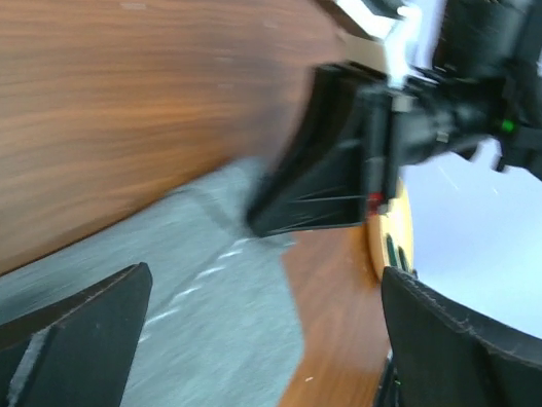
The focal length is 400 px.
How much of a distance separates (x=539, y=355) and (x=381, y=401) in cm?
54.2

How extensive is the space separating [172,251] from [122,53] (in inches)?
4.30

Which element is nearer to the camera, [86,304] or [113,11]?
[86,304]

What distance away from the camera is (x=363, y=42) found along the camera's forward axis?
10.15 inches

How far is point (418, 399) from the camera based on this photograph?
0.343 feet

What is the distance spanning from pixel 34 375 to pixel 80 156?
130 millimetres

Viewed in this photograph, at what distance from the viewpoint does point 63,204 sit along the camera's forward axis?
0.179 meters

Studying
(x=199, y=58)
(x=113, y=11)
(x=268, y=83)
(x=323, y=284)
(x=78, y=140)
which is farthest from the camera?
(x=323, y=284)

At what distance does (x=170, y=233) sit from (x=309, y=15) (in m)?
0.333

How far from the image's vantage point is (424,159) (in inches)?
11.35

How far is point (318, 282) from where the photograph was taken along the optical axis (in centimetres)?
40.5

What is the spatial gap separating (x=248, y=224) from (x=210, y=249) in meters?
0.041

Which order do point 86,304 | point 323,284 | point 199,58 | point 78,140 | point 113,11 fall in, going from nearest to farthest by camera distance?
point 86,304, point 78,140, point 113,11, point 199,58, point 323,284

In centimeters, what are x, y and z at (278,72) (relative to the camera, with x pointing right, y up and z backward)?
(0.7, 12.1, -37.2)

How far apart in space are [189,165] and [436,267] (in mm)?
675

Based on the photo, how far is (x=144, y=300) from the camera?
5.60 inches

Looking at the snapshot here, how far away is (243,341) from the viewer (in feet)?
0.885

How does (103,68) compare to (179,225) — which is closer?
(103,68)

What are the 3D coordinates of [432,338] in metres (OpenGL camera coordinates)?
(0.039, -0.033, -0.095)

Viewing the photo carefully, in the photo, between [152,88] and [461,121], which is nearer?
[152,88]

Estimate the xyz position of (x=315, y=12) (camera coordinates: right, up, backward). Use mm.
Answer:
(52, 222, -465)

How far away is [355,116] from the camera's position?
0.804 ft

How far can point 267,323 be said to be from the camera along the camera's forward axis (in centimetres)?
29.6
